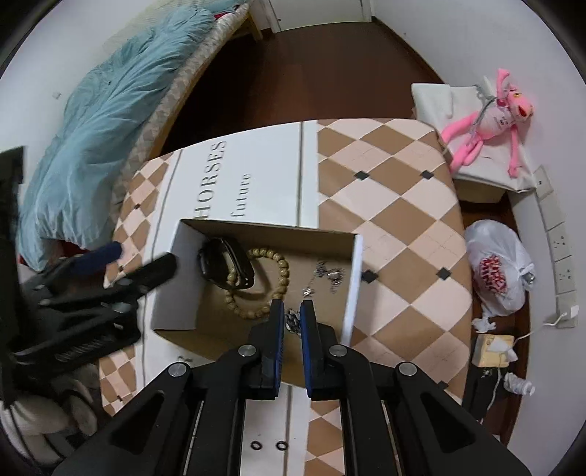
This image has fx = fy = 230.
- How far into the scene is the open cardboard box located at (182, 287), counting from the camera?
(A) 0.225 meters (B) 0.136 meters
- A
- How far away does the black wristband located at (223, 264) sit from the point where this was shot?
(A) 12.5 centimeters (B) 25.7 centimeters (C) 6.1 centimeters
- B
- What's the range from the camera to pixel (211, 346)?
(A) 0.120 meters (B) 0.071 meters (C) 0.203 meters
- C
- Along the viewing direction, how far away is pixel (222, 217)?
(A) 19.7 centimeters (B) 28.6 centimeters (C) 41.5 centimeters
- B
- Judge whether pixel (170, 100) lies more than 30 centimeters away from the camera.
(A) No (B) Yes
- B
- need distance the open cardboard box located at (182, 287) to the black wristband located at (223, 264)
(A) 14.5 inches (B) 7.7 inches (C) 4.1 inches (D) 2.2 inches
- D
